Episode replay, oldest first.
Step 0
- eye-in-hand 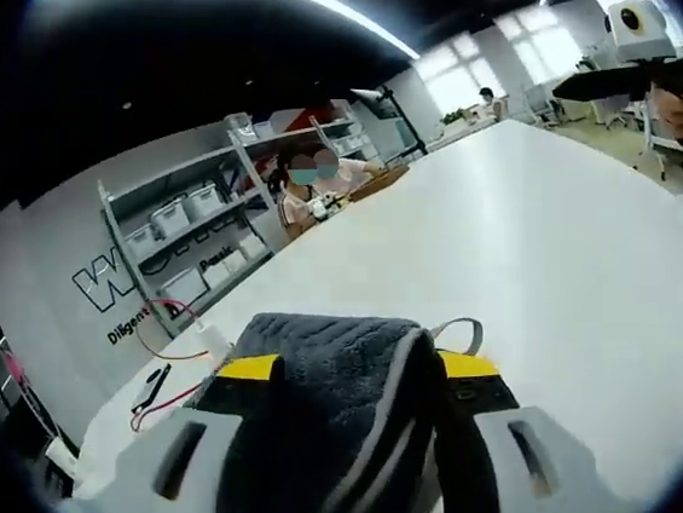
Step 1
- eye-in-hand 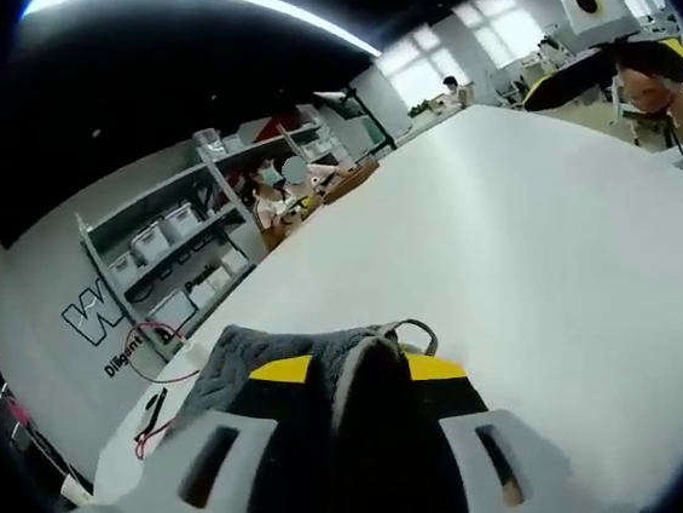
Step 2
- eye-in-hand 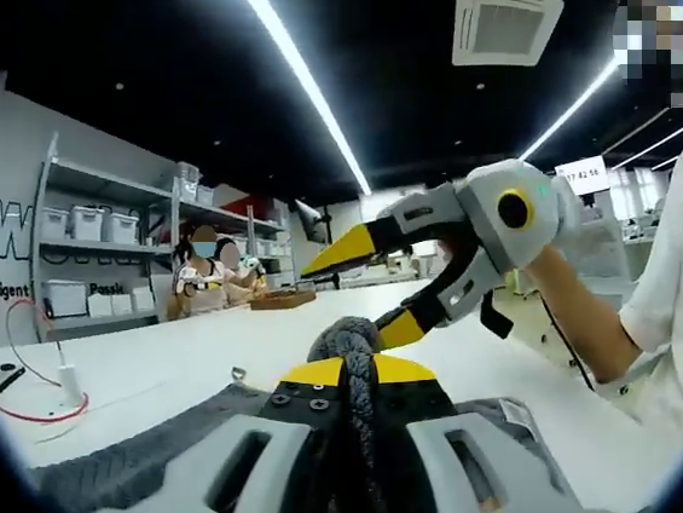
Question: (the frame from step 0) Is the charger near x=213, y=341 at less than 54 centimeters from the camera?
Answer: Yep.

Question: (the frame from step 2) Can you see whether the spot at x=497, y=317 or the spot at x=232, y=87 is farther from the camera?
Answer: The spot at x=232, y=87.

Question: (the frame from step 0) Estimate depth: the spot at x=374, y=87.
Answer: 502.5 centimeters.

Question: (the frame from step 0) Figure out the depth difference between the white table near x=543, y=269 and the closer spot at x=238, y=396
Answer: 8.6 centimeters.

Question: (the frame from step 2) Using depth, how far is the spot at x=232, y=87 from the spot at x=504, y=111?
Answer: 331.1 centimeters.

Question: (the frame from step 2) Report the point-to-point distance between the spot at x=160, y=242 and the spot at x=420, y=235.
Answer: 313.0 centimeters.

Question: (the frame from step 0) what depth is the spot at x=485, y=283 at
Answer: 19.8 centimeters.

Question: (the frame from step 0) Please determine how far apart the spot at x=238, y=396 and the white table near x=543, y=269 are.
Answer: 22.2 centimeters.

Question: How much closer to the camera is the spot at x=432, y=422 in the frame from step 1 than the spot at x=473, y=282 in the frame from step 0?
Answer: 14.8 centimeters.

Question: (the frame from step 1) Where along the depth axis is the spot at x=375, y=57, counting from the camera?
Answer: 452.1 centimeters.

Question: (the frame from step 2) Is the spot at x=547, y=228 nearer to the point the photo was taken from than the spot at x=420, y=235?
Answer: Yep.

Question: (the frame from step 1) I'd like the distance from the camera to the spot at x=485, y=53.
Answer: 335.5 centimeters.

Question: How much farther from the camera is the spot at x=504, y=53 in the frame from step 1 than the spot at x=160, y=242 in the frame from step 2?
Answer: 69.5 centimeters.

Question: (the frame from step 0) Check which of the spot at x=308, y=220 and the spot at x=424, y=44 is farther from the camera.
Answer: The spot at x=424, y=44.

